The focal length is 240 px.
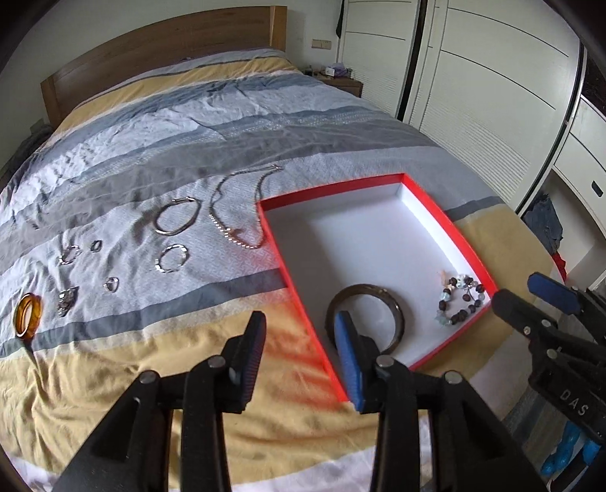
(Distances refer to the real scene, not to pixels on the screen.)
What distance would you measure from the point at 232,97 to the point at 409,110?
109.2 centimetres

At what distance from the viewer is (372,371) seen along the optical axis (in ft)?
0.243

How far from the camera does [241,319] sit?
0.195 m

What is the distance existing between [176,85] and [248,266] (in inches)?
47.13

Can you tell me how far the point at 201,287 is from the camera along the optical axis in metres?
0.212

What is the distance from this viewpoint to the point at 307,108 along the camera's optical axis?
0.569 meters

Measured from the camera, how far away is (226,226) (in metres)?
0.263

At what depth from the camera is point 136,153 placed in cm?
40.0

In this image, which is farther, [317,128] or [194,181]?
[317,128]

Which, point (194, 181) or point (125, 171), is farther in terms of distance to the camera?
point (125, 171)

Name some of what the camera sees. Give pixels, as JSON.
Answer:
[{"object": "amber ring", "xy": [28, 314]}, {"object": "chain necklace", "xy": [232, 235]}]

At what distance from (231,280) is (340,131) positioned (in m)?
0.392

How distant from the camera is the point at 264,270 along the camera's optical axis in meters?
0.229

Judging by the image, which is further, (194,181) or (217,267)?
(194,181)

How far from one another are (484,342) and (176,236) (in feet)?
1.219

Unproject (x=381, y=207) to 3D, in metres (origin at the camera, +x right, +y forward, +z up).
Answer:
(0.105, 0.302, 0.053)

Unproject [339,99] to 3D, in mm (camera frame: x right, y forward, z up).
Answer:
(118, 646, 471)

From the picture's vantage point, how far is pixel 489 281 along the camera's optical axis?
7.84 inches
